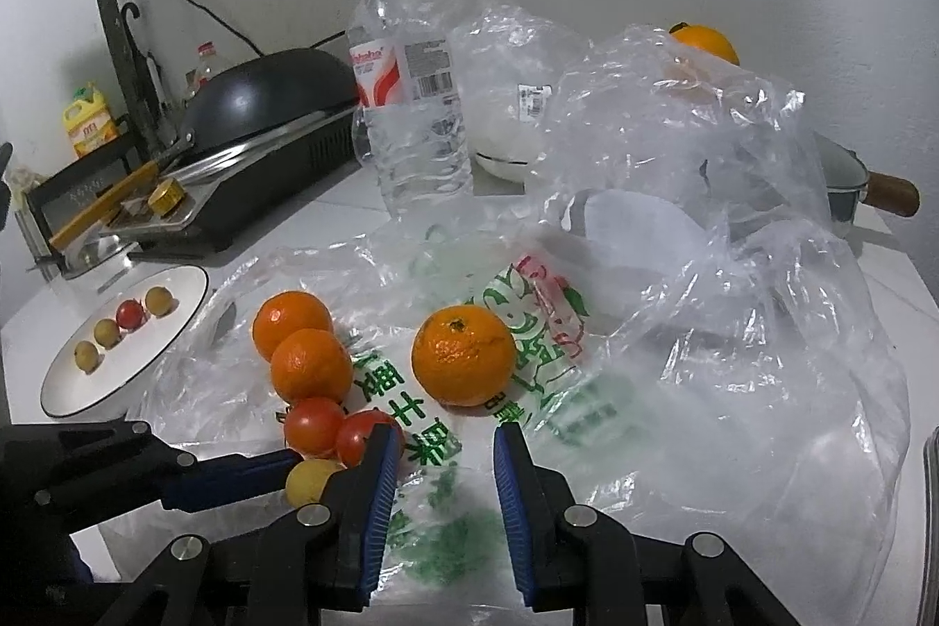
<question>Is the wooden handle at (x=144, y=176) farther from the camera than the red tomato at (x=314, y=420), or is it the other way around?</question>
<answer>The wooden handle</answer>
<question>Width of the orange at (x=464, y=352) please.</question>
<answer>4.3 centimetres</answer>
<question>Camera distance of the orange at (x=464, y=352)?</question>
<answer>16.9 centimetres</answer>
